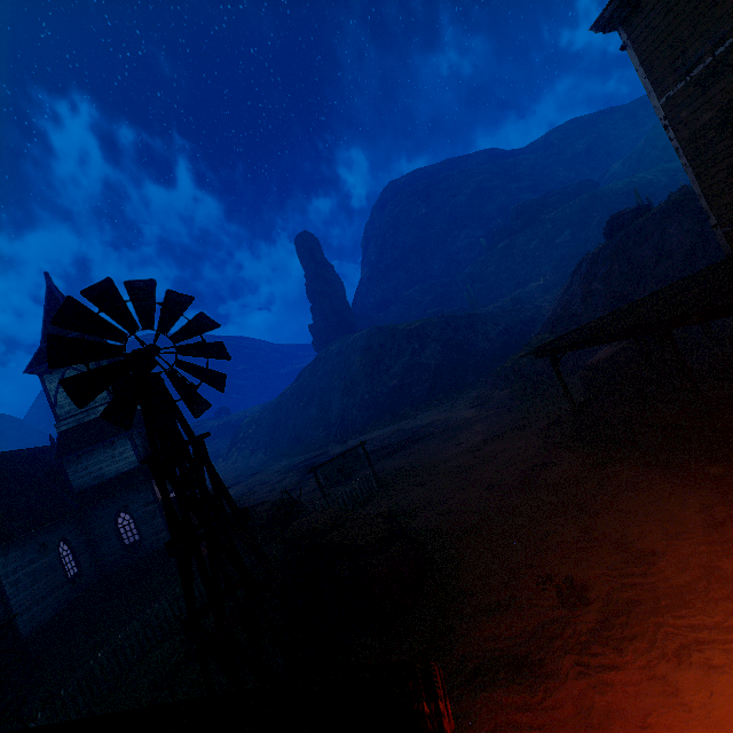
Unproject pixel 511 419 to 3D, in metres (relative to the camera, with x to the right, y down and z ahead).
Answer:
(8.04, 2.95, 20.33)

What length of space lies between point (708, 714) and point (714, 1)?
14.0 meters

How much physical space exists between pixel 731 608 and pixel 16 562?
932 inches

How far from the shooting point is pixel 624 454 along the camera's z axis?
10617 mm

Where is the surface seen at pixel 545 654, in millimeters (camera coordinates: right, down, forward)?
(2812, 4519, 5750)

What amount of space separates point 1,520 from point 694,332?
35989 millimetres

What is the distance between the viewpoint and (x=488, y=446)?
17391mm

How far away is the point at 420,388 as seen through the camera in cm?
4338

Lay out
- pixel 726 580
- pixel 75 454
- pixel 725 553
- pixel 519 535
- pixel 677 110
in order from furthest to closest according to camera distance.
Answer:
pixel 75 454 → pixel 677 110 → pixel 519 535 → pixel 725 553 → pixel 726 580

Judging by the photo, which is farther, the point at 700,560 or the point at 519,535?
the point at 519,535

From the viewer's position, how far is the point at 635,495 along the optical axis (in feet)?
29.0

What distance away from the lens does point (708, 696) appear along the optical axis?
14.2ft

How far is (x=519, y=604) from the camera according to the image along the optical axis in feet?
23.0

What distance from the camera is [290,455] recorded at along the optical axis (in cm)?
5275

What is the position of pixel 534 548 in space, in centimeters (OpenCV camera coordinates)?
(388, 419, 847)

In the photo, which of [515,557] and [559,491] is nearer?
[515,557]

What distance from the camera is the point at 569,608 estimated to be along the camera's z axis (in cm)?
639

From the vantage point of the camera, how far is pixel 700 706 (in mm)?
4293

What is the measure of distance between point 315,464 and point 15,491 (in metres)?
20.5

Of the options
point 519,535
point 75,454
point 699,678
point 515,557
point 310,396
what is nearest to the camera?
point 699,678

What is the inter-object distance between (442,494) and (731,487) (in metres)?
8.21

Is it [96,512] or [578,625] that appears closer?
[578,625]

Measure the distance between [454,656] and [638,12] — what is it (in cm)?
1630
